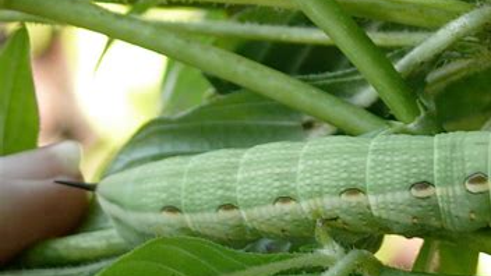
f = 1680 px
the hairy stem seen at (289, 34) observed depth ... 0.282 metres
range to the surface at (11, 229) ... 0.301 metres
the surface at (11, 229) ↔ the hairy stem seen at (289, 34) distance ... 0.063 metres
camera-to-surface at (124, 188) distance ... 0.283 metres
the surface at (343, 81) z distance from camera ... 0.273 metres
